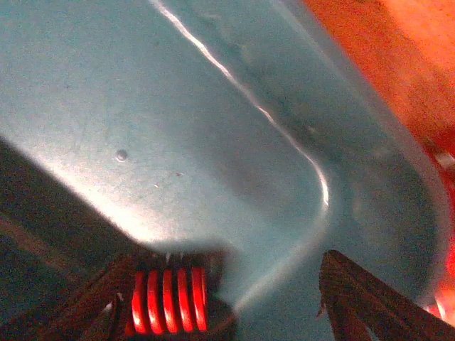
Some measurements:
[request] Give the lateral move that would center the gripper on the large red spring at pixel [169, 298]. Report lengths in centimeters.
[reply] 2.9 cm to the left
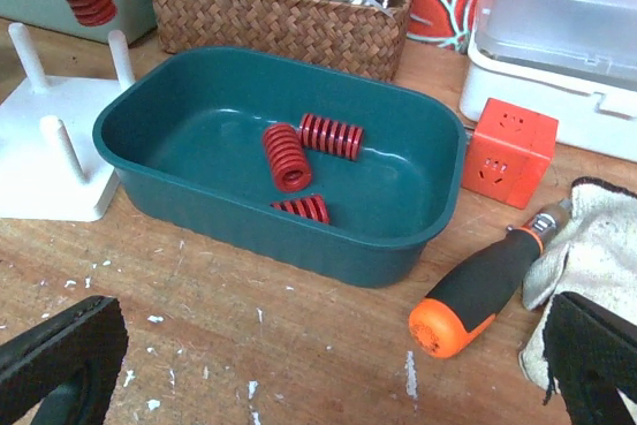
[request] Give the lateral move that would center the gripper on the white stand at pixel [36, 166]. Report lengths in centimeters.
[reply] 22.5 cm to the left
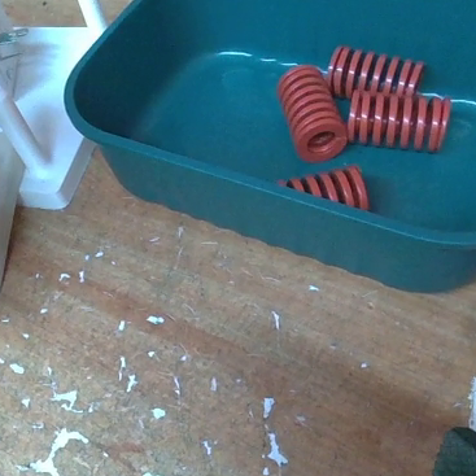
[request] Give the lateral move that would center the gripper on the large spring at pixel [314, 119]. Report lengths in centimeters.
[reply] 5.7 cm to the right
